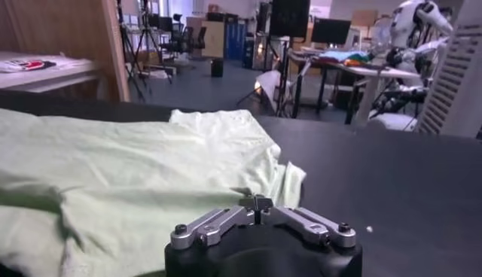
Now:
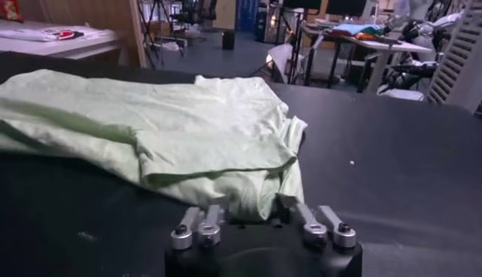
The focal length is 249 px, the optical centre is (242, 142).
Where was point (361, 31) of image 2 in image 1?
[348, 58]
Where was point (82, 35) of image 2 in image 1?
[54, 65]
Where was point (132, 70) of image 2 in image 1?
[102, 104]
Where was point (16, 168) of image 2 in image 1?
out of view
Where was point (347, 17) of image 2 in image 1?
[331, 45]
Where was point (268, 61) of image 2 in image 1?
[256, 87]
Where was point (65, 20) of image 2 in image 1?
[41, 50]
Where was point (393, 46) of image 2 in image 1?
[381, 72]
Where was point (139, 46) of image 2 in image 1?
[119, 76]
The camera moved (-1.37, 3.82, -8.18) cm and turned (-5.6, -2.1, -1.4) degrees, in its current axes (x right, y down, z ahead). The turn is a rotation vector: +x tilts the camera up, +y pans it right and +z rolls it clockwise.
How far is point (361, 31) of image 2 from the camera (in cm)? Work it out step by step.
Same point in image 1: (348, 58)
Lens distortion: small
With the camera's turn undone = (348, 58) rotated by (5.6, 2.1, 1.4) degrees = (366, 31)
Shift in x = 366 - 361 = 5 px, too small to triangulate
Estimated depth: about 154.5 cm
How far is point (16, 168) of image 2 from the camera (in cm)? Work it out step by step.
Same point in image 1: out of view, so can't triangulate
Estimated depth: about 28.2 cm
